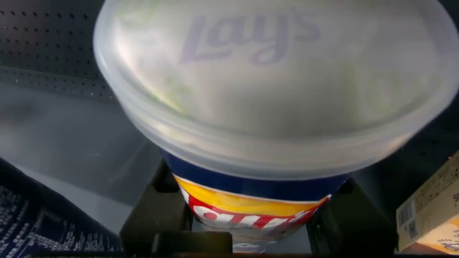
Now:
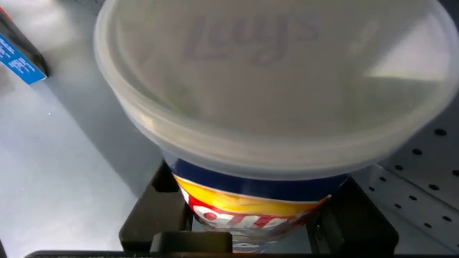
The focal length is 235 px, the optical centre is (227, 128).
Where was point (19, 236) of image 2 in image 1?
out of view
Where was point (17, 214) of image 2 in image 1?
out of view
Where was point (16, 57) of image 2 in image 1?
out of view
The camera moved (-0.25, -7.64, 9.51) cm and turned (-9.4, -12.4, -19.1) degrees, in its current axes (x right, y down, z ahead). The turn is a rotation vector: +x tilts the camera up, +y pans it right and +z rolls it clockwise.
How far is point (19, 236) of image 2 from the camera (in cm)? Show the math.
In image 1: out of view, so can't triangulate
Depth ≈ 27.1 cm
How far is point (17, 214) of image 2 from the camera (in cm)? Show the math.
In image 1: out of view, so can't triangulate
Depth ≈ 28.7 cm
